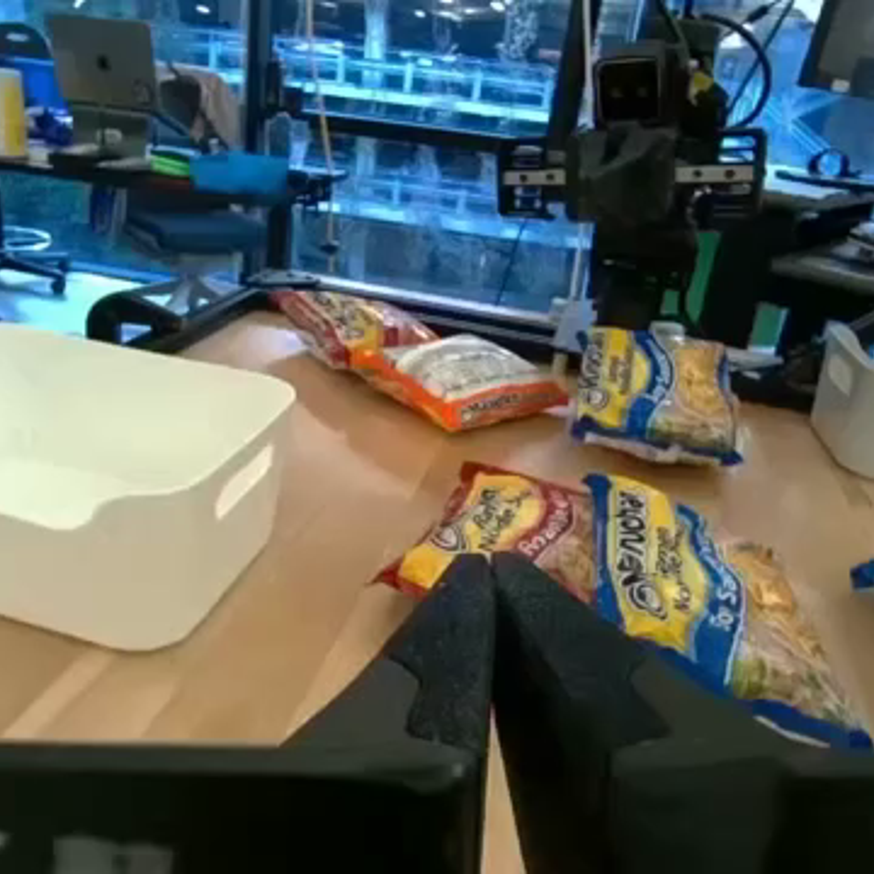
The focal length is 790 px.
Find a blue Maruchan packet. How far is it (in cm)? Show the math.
Position in the image: (654, 387)
Opposite edges: (575, 391), (735, 401)
Size in the image = √((735 − 575)² + (401 − 391)²) = 160 px
Physical size ≈ 11.4 cm
Distance from the camera = focal length × physical size ÷ size in the image = 790 × 11.4 ÷ 160 = 56.3 cm
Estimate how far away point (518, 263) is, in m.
3.375
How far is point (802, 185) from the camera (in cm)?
115.9
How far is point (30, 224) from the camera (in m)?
3.553
